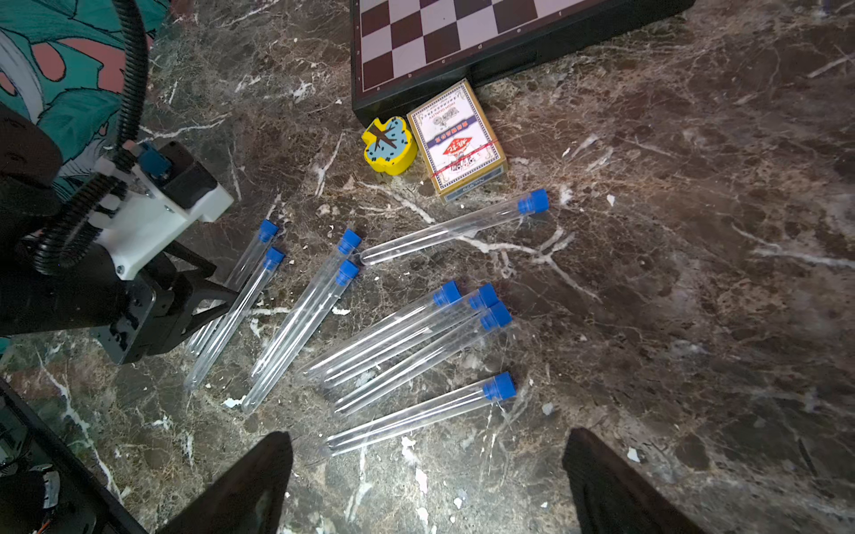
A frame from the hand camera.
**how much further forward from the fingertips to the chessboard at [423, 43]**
0.27 m forward.

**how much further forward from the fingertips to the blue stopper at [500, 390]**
0.09 m forward.

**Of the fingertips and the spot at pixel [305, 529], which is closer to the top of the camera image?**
The fingertips.

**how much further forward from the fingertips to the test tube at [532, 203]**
0.16 m forward.

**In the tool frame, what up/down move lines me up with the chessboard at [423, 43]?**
0.14 m up.

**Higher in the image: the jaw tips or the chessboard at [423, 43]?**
The chessboard at [423, 43].

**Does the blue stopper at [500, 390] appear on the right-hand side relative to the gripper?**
Yes

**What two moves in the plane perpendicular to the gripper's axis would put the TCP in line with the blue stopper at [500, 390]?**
0.05 m right / 0.07 m down.

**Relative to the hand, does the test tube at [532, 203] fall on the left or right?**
right

